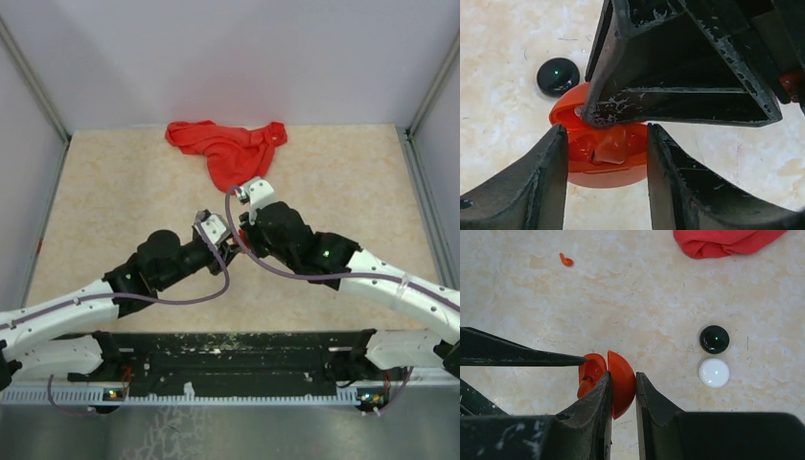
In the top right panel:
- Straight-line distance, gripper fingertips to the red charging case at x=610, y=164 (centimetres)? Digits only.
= 1.9
